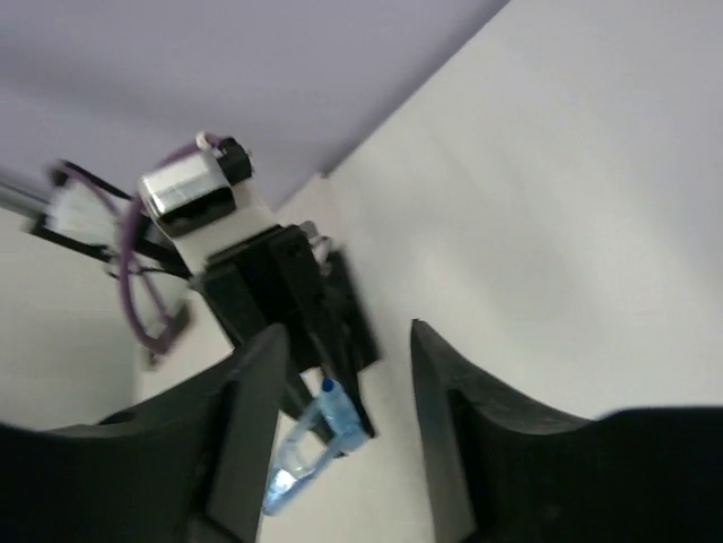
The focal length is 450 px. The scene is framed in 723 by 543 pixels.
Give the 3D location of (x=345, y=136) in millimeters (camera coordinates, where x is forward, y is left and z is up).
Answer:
(739, 31, 229)

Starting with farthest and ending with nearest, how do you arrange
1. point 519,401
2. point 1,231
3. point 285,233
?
point 1,231, point 285,233, point 519,401

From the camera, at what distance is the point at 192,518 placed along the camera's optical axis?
70 mm

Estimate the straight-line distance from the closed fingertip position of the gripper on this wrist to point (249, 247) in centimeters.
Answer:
12.9

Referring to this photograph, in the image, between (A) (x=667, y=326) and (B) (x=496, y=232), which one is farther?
(B) (x=496, y=232)

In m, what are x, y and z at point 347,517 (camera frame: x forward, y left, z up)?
(0.511, 0.019, -0.279)

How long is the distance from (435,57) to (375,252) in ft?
1.04

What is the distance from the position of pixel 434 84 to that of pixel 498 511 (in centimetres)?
69.5

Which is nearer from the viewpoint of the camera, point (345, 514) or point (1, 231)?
point (345, 514)

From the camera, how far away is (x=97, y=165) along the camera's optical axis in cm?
67.1

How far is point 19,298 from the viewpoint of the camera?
828mm

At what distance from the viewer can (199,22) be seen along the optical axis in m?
0.57

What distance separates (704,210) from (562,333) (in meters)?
0.16

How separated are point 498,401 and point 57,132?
0.74 metres

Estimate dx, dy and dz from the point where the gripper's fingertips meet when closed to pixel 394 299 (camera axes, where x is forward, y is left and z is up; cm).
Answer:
(42.6, -4.5, -1.2)

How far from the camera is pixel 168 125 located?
65.6cm

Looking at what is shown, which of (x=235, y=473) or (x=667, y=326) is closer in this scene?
(x=235, y=473)

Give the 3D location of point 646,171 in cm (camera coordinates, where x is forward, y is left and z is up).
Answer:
(42.1, -27.0, 9.9)

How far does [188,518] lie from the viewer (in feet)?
0.23

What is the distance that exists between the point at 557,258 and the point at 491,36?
36.5 cm

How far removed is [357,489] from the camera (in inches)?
20.27

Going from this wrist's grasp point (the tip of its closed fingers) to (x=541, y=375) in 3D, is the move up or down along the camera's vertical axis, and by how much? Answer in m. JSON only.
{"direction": "down", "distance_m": 0.076}

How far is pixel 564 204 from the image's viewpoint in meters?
0.47

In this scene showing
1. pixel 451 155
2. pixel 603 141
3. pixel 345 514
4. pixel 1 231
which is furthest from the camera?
pixel 1 231

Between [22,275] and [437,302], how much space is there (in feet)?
2.49

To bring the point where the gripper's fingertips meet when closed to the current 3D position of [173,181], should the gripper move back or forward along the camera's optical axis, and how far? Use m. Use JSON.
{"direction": "forward", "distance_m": 0.075}

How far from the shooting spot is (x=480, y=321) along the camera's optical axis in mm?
483
